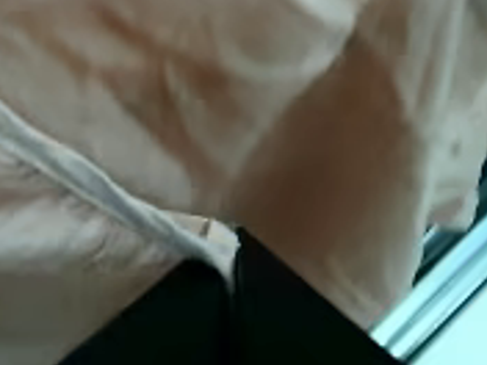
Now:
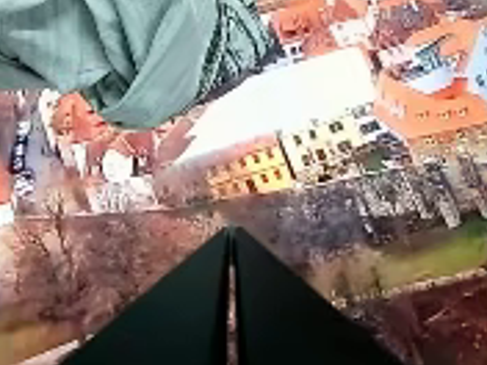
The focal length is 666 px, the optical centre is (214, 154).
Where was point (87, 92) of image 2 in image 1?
out of view
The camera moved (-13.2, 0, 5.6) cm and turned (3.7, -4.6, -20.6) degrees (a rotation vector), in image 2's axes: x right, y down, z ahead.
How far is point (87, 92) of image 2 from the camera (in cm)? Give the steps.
Match in image 1: out of view, so can't triangulate
Depth ≈ 50.3 cm
